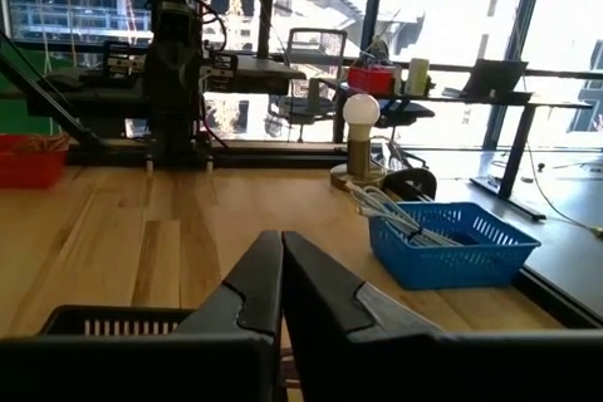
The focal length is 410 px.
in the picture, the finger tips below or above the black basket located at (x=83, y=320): above
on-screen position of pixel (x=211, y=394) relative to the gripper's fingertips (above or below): below
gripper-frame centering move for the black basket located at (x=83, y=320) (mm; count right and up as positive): -126, -140
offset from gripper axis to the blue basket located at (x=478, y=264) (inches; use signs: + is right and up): +9.1, -7.1
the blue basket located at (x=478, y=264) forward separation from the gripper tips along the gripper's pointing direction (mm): 270
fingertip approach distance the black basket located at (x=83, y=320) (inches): 5.3
